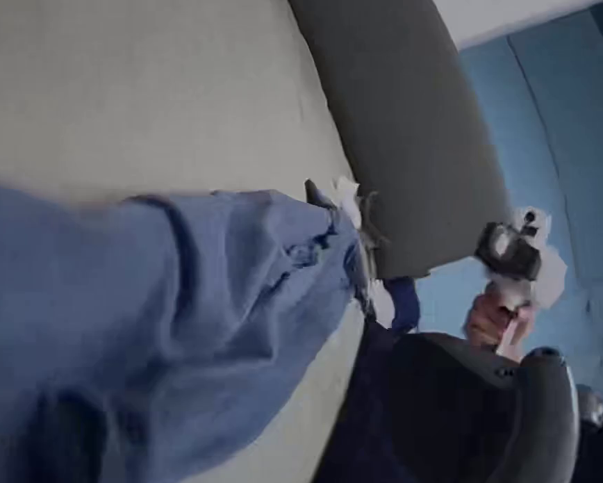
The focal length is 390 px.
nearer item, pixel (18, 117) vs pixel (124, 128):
Pixel (18, 117).
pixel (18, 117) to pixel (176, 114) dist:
137 mm.
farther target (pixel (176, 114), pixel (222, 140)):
Pixel (222, 140).
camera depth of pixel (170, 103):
230 mm.
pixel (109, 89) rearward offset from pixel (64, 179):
37 mm.
